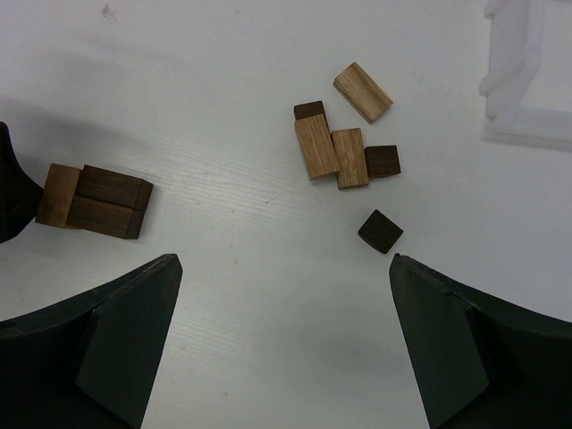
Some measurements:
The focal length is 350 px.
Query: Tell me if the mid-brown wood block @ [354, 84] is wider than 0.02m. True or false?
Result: true
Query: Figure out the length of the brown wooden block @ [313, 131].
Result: 0.058m
